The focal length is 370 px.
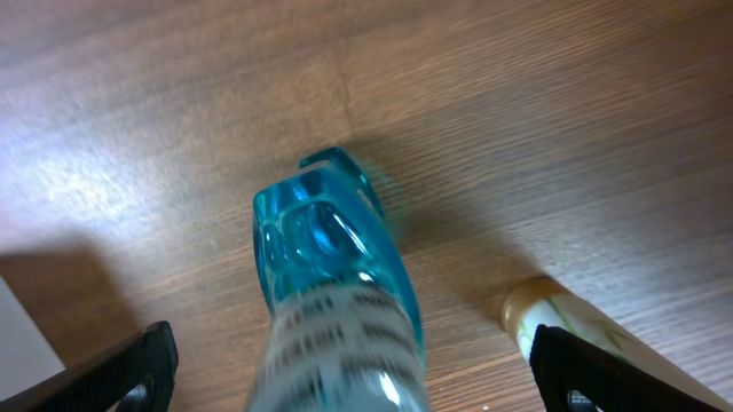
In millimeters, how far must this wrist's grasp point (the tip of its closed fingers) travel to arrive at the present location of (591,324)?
144

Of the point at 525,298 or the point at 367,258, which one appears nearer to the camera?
the point at 367,258

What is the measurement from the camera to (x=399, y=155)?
22.0 centimetres

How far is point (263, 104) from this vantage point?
212 mm

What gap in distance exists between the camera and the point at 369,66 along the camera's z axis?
20.9cm

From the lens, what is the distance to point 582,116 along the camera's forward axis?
218 millimetres

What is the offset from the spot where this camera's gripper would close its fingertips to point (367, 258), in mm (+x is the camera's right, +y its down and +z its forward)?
(2, -15, 41)

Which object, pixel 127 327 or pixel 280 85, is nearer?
pixel 280 85

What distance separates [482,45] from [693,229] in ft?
0.593

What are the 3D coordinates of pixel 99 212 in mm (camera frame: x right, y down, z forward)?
(-159, 5, 222)

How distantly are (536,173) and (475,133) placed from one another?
4.6 centimetres

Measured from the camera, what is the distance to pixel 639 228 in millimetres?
234

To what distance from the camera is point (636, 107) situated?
21.8 cm

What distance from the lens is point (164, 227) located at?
0.225 meters

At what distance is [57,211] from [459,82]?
25.0cm

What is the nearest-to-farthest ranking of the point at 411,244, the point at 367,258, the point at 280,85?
the point at 367,258
the point at 280,85
the point at 411,244

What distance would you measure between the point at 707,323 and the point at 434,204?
208 mm

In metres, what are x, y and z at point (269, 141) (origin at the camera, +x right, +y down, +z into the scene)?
(-0.054, -0.037, 0.216)

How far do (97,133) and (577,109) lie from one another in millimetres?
280

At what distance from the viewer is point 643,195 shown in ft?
0.753

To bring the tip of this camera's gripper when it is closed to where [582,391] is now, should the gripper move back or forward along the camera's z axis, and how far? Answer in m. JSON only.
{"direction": "back", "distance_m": 0.018}

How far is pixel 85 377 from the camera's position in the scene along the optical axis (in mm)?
64

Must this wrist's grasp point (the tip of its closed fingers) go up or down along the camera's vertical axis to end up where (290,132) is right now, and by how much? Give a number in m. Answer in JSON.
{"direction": "up", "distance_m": 0.077}

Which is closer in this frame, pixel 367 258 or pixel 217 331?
pixel 367 258

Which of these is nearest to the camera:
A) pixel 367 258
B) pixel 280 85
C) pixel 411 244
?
pixel 367 258

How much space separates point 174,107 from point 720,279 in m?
0.361

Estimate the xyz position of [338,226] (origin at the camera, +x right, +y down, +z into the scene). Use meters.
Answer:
(-0.009, 0.008, 0.134)
